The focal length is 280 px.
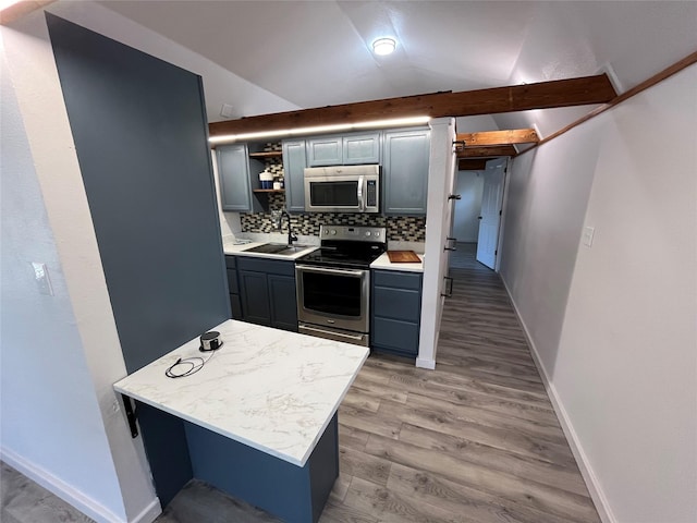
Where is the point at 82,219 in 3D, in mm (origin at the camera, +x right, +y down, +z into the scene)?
(-972, -153, 1011)

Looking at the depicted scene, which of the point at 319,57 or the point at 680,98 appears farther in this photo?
the point at 319,57

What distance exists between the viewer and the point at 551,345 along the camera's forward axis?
230 cm

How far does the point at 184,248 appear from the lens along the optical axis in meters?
1.41

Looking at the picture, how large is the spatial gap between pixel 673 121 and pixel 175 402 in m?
2.27

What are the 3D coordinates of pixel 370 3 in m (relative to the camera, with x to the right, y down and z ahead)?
(0.13, -1.53, 1.64)

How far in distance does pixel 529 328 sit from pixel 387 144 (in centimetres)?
246

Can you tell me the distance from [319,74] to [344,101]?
629 millimetres

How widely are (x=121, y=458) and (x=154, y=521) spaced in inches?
18.1

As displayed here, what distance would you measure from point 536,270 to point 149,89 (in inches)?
137

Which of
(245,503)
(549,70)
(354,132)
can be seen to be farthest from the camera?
(354,132)

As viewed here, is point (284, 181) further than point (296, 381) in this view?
Yes

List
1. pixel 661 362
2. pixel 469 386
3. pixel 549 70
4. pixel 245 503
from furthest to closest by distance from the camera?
pixel 469 386 → pixel 549 70 → pixel 245 503 → pixel 661 362

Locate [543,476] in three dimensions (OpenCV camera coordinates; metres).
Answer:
(1.12, 1.24, 1.59)

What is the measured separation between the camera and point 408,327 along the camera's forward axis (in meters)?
2.59

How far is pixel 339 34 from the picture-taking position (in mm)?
1967

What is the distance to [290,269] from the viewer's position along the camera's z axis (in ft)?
9.70

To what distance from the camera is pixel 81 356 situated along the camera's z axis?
3.53ft

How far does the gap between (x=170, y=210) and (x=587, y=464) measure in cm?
262

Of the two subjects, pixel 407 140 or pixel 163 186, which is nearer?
pixel 163 186

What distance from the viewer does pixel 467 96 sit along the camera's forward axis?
1.82m

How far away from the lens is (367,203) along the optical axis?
276 cm

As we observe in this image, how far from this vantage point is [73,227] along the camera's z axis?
3.24ft
